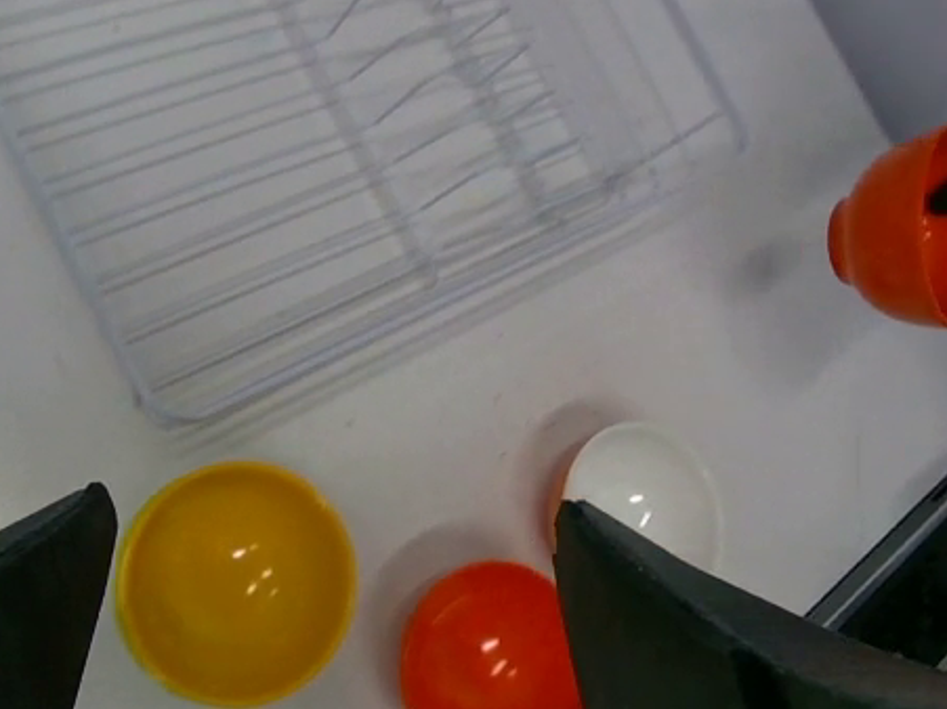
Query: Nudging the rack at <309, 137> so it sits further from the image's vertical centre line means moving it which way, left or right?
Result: left
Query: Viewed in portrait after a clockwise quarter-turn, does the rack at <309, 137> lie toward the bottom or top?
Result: top
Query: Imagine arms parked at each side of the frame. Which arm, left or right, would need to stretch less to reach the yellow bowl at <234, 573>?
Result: left
